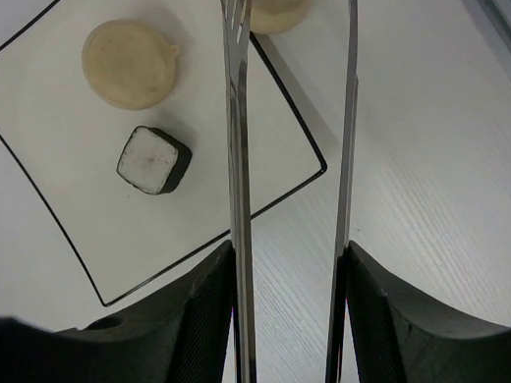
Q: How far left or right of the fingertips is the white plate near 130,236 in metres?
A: Left: 0.131 metres.
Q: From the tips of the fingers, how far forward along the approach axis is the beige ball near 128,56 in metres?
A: 0.151 metres.
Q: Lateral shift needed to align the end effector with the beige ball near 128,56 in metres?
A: Left: 0.105 metres.
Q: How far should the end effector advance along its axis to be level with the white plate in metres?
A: 0.098 metres.
